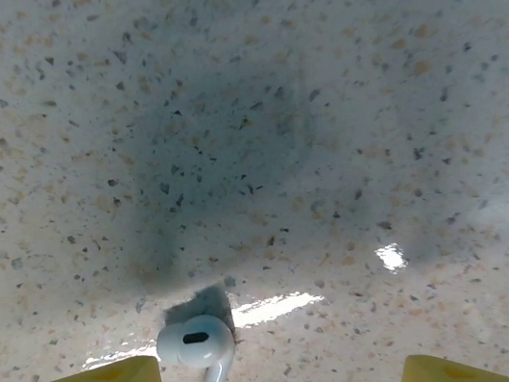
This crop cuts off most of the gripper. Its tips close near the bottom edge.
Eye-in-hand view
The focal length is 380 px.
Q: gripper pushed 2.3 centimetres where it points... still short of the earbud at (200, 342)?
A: no
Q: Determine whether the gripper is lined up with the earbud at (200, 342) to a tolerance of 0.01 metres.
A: no
